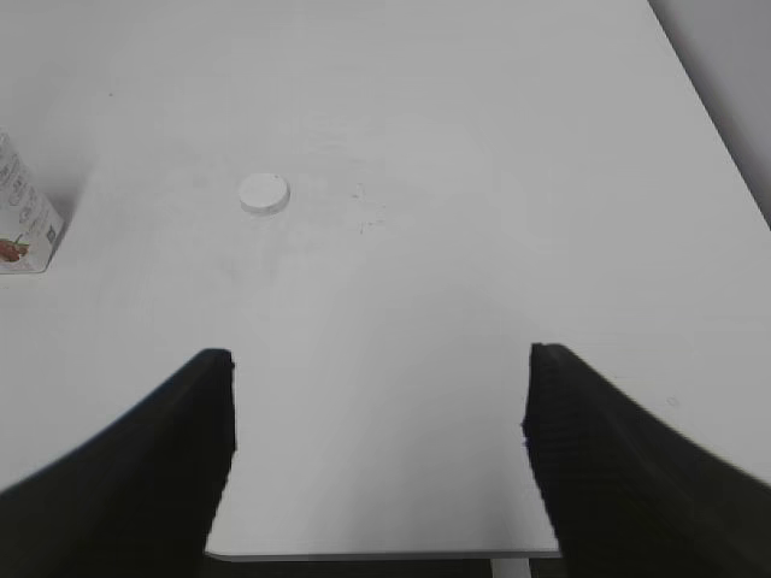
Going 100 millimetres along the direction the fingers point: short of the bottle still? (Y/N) Y
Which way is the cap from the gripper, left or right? Left
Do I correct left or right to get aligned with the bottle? Left
